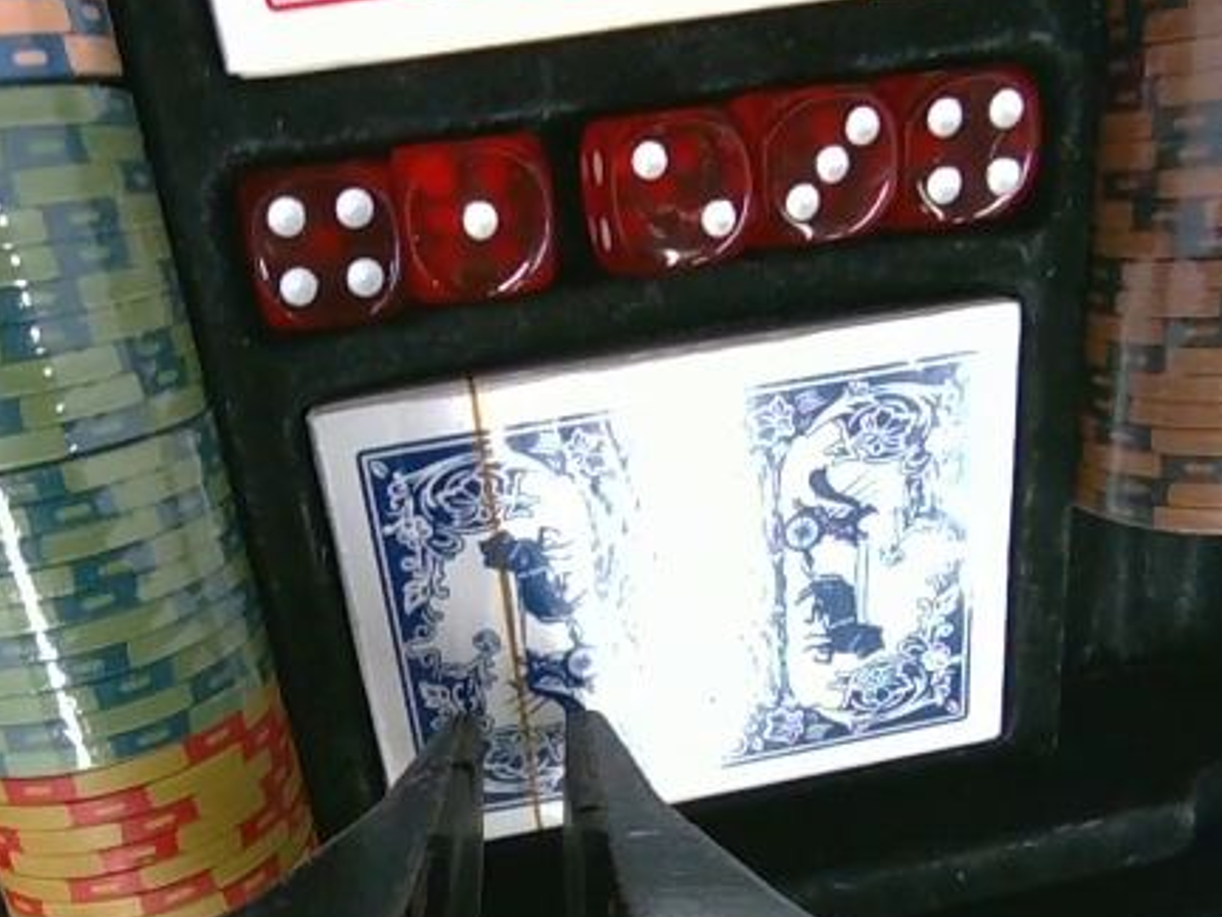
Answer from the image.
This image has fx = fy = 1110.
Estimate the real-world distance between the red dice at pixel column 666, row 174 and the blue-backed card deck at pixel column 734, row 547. 47 millimeters.
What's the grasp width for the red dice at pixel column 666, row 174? 19 millimeters.
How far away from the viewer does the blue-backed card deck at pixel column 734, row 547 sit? 144 millimeters.
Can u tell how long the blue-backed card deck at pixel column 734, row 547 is 89 millimeters.
